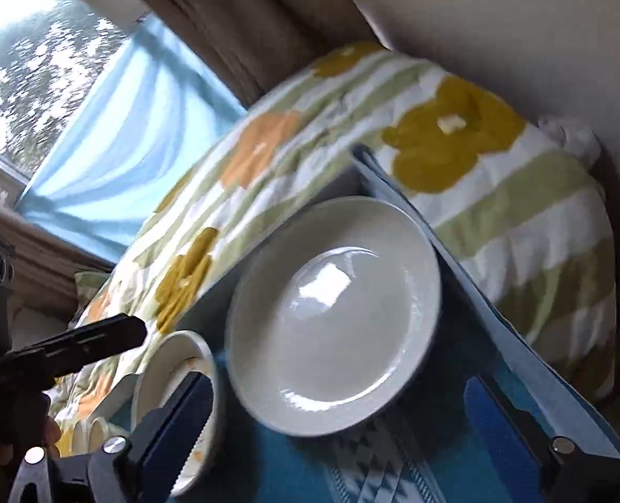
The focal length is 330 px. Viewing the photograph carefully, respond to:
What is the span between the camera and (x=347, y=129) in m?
0.68

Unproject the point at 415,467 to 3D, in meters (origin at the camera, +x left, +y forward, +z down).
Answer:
(-0.061, 0.154, 0.128)

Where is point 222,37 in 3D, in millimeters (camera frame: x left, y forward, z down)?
(313, 911, -742)

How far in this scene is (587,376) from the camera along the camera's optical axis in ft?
1.05

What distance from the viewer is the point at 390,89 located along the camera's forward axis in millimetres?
651

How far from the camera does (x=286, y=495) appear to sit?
19.3 cm

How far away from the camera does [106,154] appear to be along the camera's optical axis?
3.898ft

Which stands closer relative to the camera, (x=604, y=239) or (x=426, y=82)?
(x=604, y=239)

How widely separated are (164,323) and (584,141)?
1.01 metres

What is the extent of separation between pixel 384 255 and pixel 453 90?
0.47 metres

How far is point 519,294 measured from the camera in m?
0.34

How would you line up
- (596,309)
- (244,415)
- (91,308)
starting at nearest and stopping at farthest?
(244,415), (596,309), (91,308)

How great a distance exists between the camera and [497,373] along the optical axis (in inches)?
6.07

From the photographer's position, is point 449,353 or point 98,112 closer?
point 449,353

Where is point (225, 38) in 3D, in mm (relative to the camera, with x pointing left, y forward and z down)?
(300, 916, -739)

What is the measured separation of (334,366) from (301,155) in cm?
59.4

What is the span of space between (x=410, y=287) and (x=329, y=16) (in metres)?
1.14

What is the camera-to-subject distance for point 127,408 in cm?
37.5

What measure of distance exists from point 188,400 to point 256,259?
195mm

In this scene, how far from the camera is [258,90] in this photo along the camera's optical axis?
3.626ft

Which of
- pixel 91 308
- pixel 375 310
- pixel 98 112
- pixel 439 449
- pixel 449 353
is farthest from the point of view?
pixel 91 308

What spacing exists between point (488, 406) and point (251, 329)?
21.0 cm
